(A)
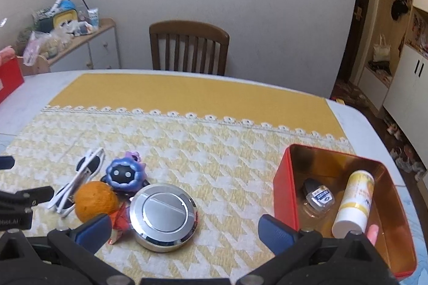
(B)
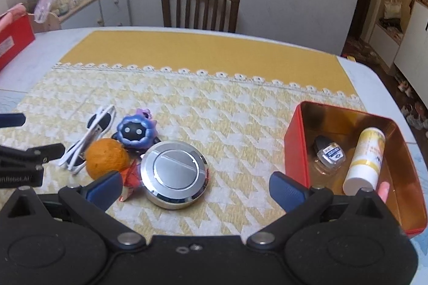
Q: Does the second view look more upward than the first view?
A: no
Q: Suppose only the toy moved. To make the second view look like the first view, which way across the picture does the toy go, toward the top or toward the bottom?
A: toward the bottom
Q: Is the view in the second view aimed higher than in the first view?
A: no
